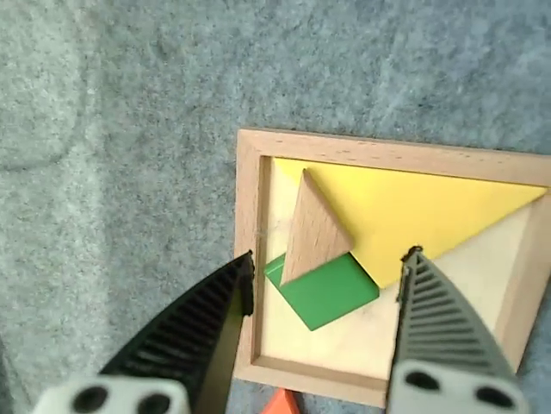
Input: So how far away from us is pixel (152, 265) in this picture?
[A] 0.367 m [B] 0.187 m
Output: [B] 0.187 m
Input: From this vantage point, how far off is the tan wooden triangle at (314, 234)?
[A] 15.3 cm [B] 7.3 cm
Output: [A] 15.3 cm
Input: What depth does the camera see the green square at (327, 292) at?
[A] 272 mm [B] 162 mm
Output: [B] 162 mm
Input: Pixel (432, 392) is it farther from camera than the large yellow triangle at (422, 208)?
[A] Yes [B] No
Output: [B] No
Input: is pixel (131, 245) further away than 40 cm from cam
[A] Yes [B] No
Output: [B] No
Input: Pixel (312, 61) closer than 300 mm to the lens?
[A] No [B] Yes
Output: [B] Yes
